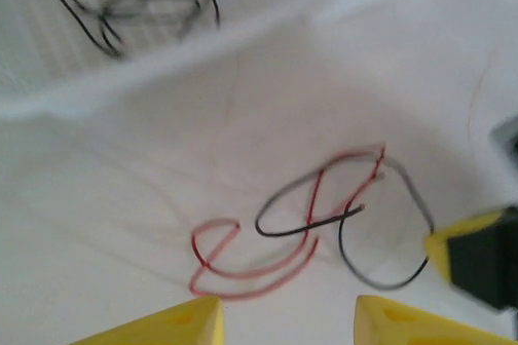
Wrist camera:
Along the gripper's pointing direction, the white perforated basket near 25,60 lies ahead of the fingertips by 10.6 in.
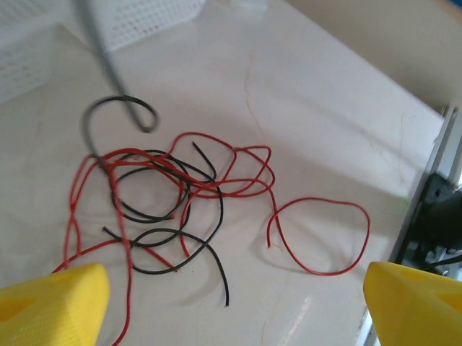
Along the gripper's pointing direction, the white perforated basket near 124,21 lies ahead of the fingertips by 11.8 in.
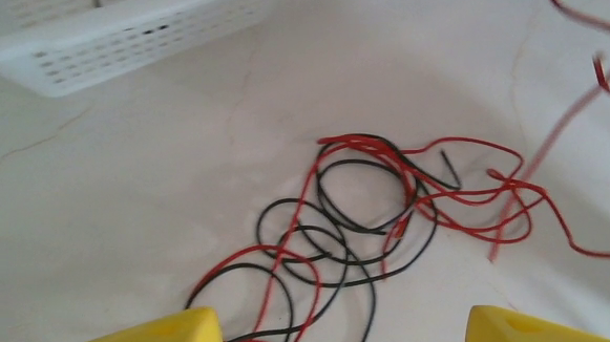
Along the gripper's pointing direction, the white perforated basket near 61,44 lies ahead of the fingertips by 5.9 in.
